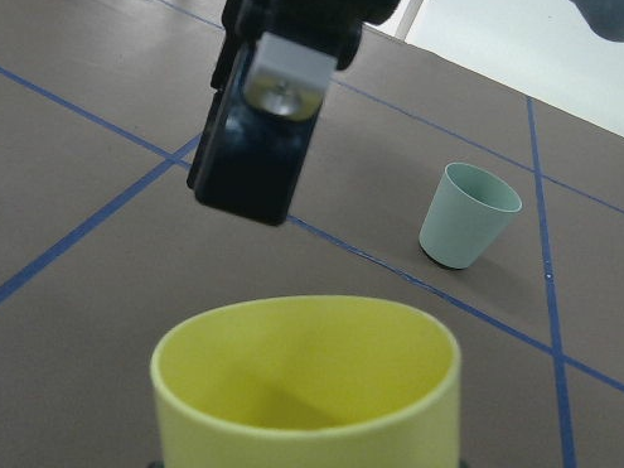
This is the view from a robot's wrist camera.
If the green cup at (x=474, y=203) is to end up where the yellow cup at (x=300, y=380) is now, must it go right or left in the camera view?
left
To set a sponge in the opposite half of the image from the green cup at (x=474, y=203), should the robot put it in the left or right half?
left
If someone wrongly assumed the green cup at (x=474, y=203) and the yellow cup at (x=300, y=380) were equally far from the camera, would they overestimate or underestimate how big the green cup at (x=474, y=203) is compared with the yellow cup at (x=300, y=380)?
underestimate
